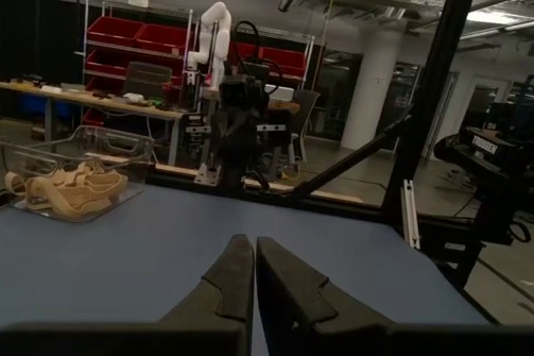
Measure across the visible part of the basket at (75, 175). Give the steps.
Real size ≈ 26.5 cm
Opposite edges: (6, 185), (147, 163)
Size in the image = sqrt((147 - 6)^2 + (185 - 163)^2) = 143 px
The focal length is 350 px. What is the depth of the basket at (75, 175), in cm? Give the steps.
Depth = focal length * real size / size in the image = 350 * 26.5 / 143 = 64.9 cm
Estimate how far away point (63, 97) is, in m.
2.722
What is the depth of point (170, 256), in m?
0.484
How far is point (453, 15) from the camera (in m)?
0.663
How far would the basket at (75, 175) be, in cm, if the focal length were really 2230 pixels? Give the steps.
Depth = focal length * real size / size in the image = 2230 * 26.5 / 143 = 413.3 cm
